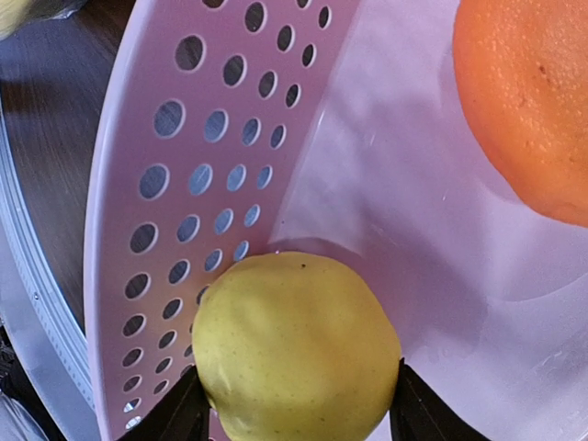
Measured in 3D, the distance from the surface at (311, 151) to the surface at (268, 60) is 4.9 cm.
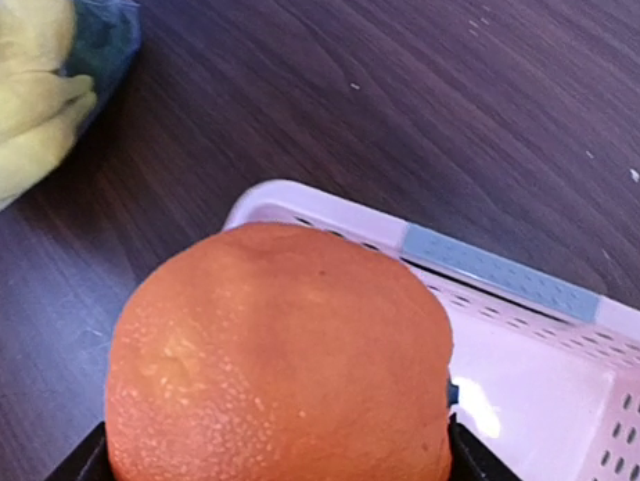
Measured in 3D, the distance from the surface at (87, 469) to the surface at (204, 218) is 21.7 cm.
